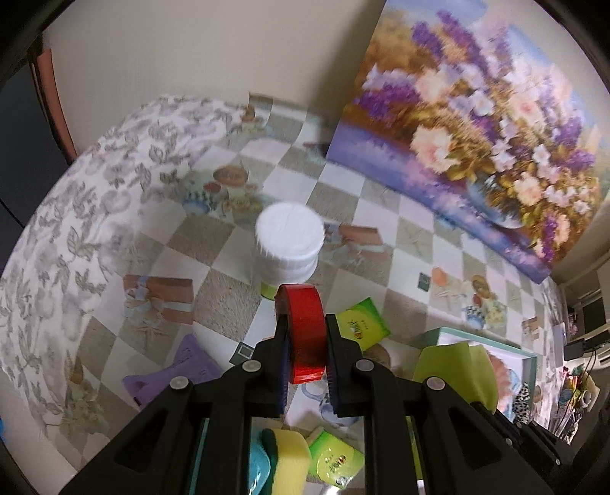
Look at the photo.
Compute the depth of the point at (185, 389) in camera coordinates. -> I'd say 65 mm.
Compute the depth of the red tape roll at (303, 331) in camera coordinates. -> I'd say 101 mm.
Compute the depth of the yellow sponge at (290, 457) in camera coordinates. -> I'd say 121 mm.
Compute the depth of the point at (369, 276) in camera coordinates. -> I'd say 278 mm.
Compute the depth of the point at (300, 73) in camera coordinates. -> I'd say 338 mm.
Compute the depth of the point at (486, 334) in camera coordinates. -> I'd say 272 mm.
